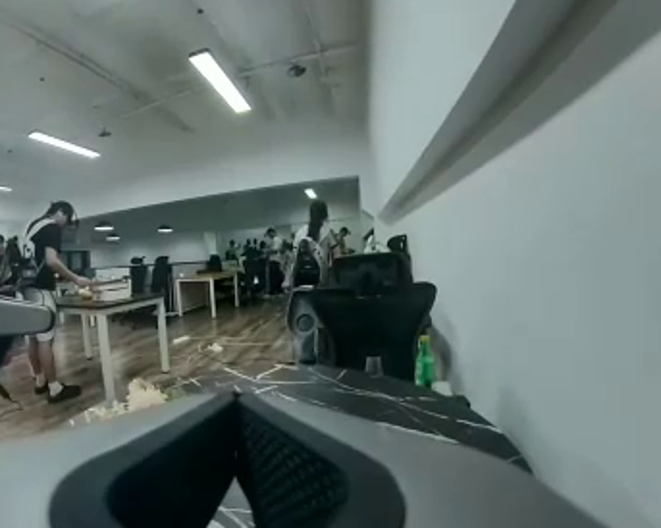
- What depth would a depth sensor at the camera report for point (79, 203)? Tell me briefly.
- Close to 13.6 feet.
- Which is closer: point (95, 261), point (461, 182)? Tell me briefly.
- Point (461, 182), I think.
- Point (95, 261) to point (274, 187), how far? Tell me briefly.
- 12.5 feet or so.
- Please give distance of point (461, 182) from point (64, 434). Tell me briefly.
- Looks like 5.2 feet.
